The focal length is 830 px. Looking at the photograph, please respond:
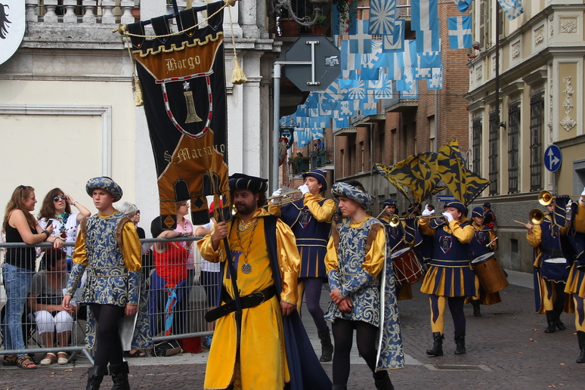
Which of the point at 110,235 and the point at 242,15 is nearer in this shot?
the point at 110,235

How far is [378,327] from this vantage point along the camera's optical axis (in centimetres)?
621

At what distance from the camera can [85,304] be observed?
6.90m

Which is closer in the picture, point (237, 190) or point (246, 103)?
point (237, 190)

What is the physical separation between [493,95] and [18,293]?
1961 cm

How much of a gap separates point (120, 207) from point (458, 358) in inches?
187

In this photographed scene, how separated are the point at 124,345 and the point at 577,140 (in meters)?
14.3

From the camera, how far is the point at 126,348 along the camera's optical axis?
22.9 ft

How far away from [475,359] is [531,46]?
49.3 feet

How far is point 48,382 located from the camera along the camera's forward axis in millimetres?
7785

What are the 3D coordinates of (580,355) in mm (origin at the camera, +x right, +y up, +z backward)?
(3026, -1685, -8678)

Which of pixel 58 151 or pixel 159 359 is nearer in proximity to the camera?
pixel 159 359

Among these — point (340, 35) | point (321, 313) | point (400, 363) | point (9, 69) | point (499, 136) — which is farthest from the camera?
point (499, 136)

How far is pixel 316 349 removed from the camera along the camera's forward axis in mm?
9400

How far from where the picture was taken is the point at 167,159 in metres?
6.96

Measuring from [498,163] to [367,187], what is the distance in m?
18.4

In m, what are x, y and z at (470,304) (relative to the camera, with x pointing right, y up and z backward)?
(3.19, -1.96, -14.84)

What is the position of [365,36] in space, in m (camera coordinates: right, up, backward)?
(1.68, 3.63, -19.18)

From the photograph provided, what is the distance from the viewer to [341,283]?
20.5 ft

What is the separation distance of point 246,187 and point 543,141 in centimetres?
1678

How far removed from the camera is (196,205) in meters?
6.96

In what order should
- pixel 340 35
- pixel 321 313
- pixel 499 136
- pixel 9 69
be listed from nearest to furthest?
pixel 321 313 → pixel 9 69 → pixel 340 35 → pixel 499 136

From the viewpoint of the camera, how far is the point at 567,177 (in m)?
19.6
